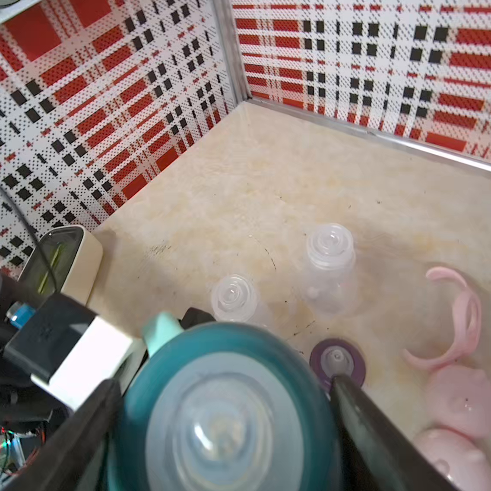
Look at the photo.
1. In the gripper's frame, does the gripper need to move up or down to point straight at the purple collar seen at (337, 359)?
Down
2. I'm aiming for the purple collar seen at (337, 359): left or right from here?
Right
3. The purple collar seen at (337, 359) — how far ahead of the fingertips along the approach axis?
21.0 centimeters
